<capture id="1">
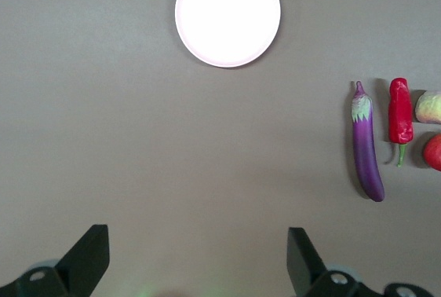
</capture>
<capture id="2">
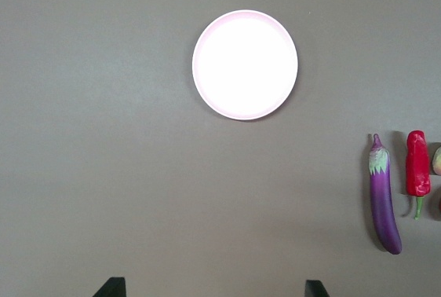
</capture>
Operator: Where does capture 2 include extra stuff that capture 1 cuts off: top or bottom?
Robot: top
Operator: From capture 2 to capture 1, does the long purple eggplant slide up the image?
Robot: yes
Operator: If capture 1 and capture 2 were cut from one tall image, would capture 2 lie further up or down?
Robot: up
